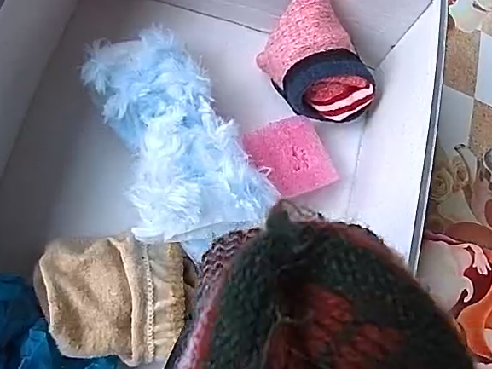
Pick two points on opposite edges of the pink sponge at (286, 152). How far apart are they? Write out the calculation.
Real size ≈ 4.3 cm
Endpoints: (272, 124), (306, 193)
Size in the image = √((306 - 272)² + (193 - 124)²) = 77 px
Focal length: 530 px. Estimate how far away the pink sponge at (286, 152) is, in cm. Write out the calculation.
Distance = focal length · real size / size in the image = 530 · 4.3 / 77 = 29.6 cm
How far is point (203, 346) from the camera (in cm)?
6.4
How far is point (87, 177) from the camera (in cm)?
27.3
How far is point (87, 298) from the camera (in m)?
0.212
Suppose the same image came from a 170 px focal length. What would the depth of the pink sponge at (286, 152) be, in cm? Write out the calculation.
Distance = focal length · real size / size in the image = 170 · 4.3 / 77 = 9.5 cm
